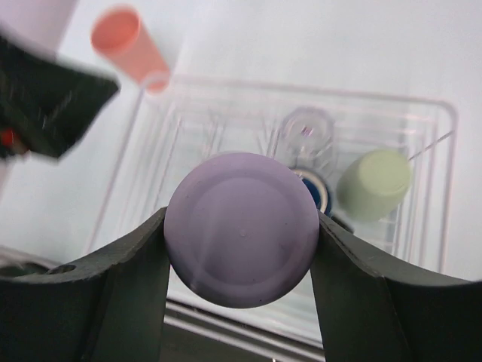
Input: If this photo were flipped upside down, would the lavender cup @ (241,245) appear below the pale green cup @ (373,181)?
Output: No
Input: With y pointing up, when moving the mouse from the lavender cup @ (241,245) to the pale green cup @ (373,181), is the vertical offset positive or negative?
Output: Positive
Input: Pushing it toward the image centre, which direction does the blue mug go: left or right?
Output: Left
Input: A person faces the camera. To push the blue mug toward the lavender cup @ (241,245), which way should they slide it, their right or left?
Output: Right
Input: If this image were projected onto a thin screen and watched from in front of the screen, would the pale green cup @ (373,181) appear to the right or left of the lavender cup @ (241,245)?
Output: Right
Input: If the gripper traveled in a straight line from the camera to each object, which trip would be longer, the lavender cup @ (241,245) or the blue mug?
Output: The blue mug
